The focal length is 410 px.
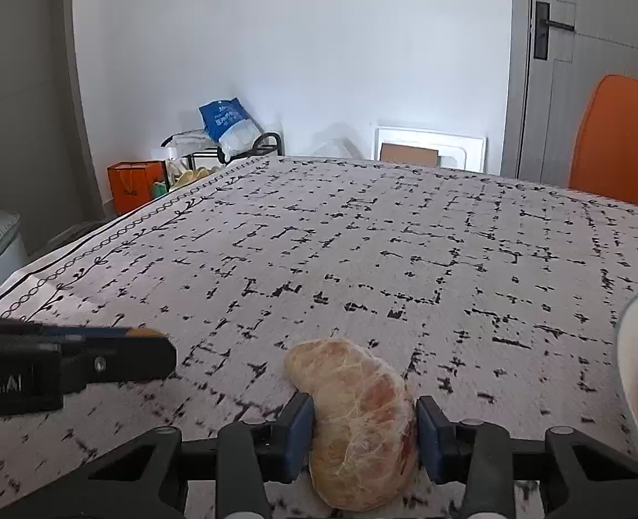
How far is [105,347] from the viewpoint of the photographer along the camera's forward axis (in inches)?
5.12

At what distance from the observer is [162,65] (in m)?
2.03

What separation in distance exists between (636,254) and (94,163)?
9.400 ft

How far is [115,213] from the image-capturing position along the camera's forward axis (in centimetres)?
253.6

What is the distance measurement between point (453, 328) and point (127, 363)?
160 mm

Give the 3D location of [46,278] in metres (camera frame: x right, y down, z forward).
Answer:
(-0.234, 0.009, 0.299)

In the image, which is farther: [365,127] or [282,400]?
[365,127]

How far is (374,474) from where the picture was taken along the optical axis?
0.11m

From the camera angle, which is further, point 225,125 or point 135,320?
point 225,125

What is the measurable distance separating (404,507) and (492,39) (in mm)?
1641

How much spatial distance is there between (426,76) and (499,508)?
5.588ft

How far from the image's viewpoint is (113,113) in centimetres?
233.4

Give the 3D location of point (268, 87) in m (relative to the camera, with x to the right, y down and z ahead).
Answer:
(-0.251, -0.815, 1.849)

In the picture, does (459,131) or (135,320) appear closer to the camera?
(135,320)

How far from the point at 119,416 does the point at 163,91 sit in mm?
2333

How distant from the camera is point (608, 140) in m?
0.51

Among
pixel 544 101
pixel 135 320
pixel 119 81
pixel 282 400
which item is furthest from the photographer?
pixel 119 81

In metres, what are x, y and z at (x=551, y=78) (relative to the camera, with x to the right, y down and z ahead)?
(0.837, -0.705, 1.272)

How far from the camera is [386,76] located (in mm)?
1591

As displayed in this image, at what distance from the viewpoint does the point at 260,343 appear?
21.5 centimetres

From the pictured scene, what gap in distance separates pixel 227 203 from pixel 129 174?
2204 mm

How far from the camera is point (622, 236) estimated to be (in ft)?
0.94

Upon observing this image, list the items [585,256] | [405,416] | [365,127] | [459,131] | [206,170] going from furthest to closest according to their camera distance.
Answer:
[206,170]
[365,127]
[459,131]
[585,256]
[405,416]
